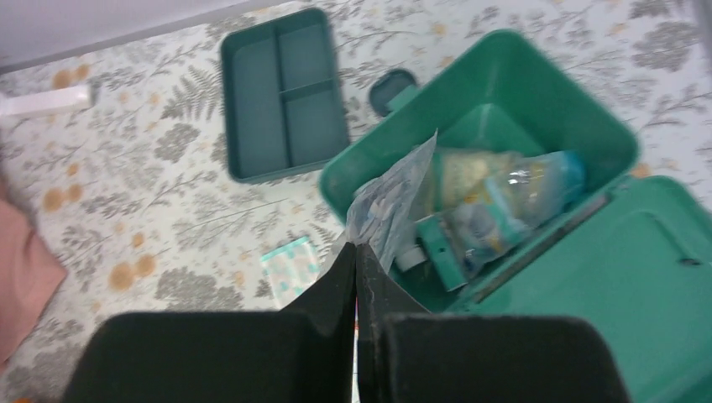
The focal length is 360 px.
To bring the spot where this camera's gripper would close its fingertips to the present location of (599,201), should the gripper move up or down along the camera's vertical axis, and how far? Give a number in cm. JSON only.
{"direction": "up", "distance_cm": 2.1}

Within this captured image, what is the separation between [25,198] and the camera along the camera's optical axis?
55.4 centimetres

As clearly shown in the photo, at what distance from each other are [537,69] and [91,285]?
600mm

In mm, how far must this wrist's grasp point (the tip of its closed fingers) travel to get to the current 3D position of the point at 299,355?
116

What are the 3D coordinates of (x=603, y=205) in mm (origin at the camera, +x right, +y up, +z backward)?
(180, 0, -266)

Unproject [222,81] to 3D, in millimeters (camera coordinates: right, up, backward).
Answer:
(-182, 165, -483)

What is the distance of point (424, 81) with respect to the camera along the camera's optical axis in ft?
1.450

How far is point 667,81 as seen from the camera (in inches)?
14.98

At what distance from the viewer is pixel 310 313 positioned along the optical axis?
7.7 cm

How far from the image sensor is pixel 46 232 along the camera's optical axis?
0.533m

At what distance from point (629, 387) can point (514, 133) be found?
0.839ft

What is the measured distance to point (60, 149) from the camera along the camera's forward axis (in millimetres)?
557

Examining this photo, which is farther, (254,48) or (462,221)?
(254,48)

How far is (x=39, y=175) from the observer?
0.557 metres

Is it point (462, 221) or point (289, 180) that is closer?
point (462, 221)

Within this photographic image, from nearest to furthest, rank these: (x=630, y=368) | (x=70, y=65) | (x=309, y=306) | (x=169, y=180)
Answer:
(x=309, y=306)
(x=630, y=368)
(x=169, y=180)
(x=70, y=65)

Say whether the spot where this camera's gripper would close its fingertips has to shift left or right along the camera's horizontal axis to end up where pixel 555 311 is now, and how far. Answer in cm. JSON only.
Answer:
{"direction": "right", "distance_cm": 15.4}

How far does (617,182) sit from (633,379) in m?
0.157

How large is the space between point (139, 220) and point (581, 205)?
522 millimetres

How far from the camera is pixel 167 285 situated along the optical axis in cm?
47.0

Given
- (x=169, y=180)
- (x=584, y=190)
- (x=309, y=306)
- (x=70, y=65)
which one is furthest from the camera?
(x=70, y=65)

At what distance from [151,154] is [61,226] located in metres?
0.175

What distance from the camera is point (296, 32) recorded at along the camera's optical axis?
1.610 ft

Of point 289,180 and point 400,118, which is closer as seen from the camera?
point 400,118

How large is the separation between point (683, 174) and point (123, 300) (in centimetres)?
67.1

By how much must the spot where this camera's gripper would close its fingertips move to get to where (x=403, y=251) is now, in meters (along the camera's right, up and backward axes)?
(0.046, -0.029, -0.223)

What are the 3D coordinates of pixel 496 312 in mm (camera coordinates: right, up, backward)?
(104, -81, -274)
